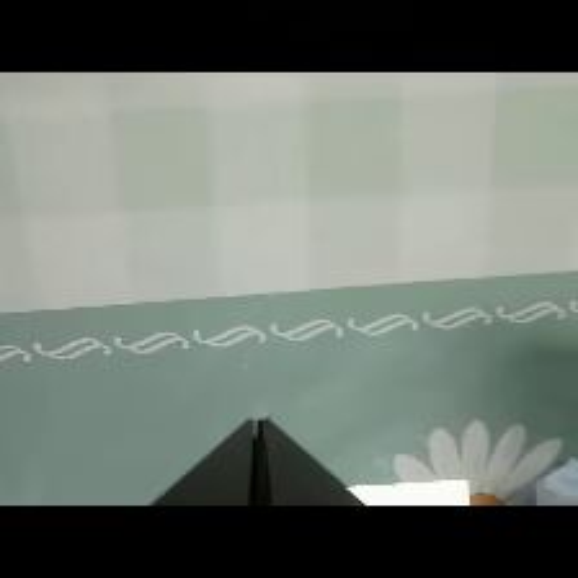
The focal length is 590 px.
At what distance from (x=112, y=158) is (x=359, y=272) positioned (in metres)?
0.124

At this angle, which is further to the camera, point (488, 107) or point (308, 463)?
point (488, 107)

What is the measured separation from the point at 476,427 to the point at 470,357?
4.0 cm

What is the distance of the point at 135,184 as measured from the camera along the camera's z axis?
0.852 ft

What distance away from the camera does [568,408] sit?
12.19 inches

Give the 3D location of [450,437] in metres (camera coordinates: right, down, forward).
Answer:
(0.105, 0.061, 0.312)

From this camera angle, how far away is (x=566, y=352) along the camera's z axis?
0.300m

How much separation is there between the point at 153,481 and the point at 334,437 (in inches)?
3.73

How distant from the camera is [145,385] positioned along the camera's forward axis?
287 mm

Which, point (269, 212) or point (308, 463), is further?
point (269, 212)

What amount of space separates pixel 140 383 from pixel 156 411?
0.052 ft

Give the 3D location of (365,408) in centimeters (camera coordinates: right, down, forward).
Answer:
(5.8, 4.5, 30.3)

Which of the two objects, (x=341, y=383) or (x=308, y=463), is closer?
(x=308, y=463)

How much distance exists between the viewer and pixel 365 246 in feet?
0.915

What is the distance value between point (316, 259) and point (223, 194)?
53 millimetres

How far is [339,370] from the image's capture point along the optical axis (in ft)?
0.973

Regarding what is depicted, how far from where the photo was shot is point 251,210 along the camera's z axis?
26.8 cm

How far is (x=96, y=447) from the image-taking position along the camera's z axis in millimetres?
291

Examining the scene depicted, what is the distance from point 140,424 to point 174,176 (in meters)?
0.119

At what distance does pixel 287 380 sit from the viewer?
0.295 meters

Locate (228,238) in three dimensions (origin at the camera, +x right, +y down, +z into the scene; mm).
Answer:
(-10, -38, 271)
